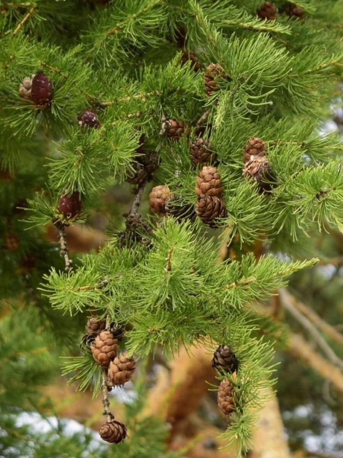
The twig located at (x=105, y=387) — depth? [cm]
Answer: 64.5 cm
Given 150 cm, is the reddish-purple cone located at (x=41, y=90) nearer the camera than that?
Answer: Yes
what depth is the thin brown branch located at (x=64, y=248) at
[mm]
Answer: 690 mm
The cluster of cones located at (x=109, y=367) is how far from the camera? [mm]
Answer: 640 mm
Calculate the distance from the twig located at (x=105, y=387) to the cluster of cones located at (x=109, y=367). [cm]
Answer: 1.5 cm
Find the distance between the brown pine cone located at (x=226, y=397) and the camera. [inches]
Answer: 24.9 in
